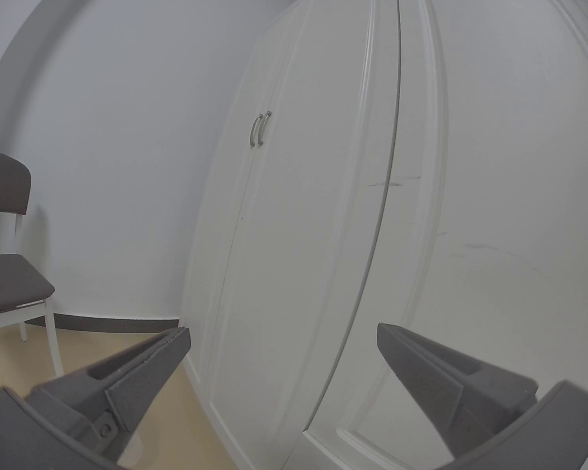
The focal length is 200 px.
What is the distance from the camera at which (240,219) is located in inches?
21.82

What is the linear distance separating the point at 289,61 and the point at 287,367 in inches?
32.09

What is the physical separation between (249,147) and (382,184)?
1.509ft

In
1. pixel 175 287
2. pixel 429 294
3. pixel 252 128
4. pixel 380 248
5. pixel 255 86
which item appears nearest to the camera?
pixel 429 294

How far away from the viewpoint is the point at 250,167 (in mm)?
563

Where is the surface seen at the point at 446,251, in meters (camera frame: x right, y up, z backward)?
(0.173, -0.019, -0.201)

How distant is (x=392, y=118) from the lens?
0.875 ft

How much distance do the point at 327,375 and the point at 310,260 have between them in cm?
19.2

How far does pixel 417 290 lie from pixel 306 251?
7.55 inches

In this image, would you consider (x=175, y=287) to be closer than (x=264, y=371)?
No

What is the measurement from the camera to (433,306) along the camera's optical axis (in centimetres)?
20.2

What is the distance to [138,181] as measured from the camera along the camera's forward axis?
792 mm

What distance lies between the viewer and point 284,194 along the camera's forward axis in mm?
432

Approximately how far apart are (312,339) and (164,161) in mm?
1016

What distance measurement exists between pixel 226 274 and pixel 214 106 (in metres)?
0.948

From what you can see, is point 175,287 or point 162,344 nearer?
point 162,344

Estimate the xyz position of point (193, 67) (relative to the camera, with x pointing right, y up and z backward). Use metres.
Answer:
(-0.535, 0.908, -0.813)

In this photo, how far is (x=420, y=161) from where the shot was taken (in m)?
0.232

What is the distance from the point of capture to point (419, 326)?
20.8 centimetres

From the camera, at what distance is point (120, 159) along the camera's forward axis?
0.713 m

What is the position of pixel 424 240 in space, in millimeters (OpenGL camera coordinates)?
(157, -8, -221)

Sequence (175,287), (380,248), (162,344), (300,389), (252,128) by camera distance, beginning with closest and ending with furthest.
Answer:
(162,344) < (380,248) < (300,389) < (252,128) < (175,287)

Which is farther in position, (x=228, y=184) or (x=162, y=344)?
(x=228, y=184)
